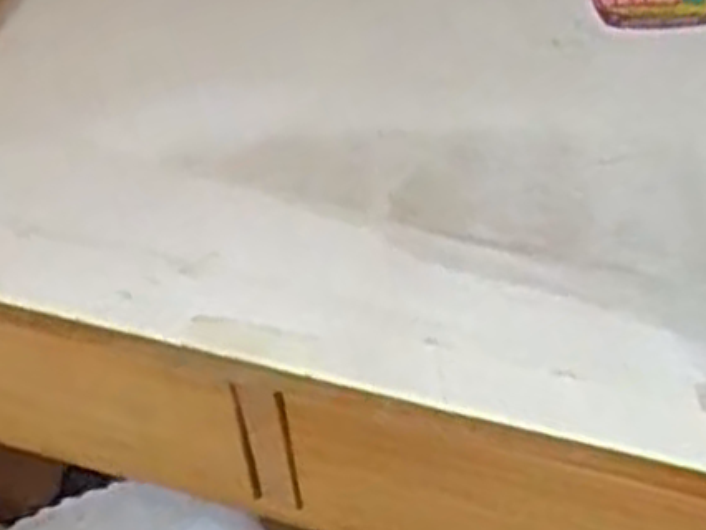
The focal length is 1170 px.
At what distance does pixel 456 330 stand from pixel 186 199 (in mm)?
121

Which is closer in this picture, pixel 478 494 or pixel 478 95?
pixel 478 494

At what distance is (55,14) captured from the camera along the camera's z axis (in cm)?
54.8

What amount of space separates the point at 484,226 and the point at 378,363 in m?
0.077

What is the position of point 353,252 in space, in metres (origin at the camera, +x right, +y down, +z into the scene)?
(0.000, -0.005, 0.441)

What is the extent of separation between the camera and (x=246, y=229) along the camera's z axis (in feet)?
1.469

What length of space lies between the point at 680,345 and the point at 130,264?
0.203 meters

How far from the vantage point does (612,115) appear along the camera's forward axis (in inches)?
19.33

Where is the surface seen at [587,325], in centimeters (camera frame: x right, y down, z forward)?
(8.3, 2.1, 41.7)

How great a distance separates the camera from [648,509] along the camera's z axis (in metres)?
0.402

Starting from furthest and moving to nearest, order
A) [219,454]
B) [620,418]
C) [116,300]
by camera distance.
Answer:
[219,454], [116,300], [620,418]

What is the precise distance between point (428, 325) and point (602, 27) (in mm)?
186

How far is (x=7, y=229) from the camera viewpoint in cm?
46.2

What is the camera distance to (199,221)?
0.453 m

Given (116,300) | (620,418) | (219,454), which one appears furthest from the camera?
(219,454)

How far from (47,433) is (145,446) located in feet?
0.172

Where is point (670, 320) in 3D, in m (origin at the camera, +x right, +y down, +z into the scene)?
(0.111, 0.020, 0.415)

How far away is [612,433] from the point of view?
0.390m

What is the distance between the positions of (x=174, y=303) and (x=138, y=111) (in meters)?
0.103

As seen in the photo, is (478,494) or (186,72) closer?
(478,494)

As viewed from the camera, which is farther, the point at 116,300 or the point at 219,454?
the point at 219,454

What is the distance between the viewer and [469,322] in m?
0.421

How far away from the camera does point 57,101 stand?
503mm
